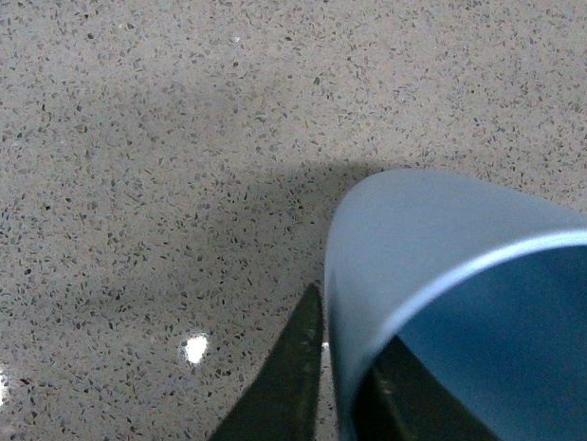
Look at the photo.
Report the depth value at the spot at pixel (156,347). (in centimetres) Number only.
16.2

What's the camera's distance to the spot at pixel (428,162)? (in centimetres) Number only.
18.9

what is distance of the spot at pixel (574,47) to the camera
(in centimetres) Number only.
20.8

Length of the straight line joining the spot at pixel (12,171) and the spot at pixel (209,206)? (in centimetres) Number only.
8.4

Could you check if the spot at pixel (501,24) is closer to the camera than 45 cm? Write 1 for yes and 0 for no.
1

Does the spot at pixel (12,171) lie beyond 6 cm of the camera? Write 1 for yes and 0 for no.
1

